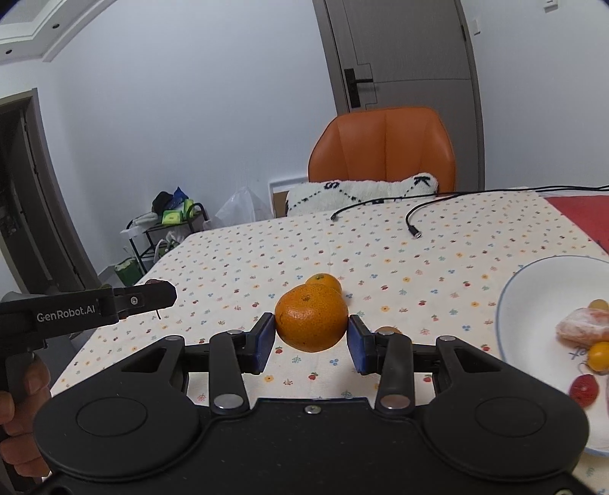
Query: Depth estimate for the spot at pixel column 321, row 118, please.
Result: 1.54 m
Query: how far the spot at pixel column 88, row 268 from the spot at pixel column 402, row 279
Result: 2.90 m
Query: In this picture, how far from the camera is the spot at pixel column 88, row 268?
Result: 2.11 m
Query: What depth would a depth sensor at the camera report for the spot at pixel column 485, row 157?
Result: 1.48 m
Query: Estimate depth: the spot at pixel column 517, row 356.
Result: 0.16 m
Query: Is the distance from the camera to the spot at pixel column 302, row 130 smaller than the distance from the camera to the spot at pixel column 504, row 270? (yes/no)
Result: no
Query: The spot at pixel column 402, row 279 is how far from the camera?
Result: 0.30 m
